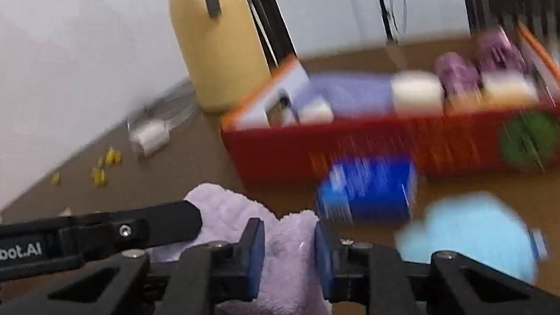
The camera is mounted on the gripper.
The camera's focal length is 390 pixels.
In image coordinates, is the white charger near (150,136) located right or left of the red box near (393,141)?
left
The yellow jug near (210,21) is the target. Which way does the red box near (393,141) have to move in the image to reach it, right or left?
left
If the blue packet near (367,188) stays put, which way does the white charger near (150,136) go to reach it, right or left?
right
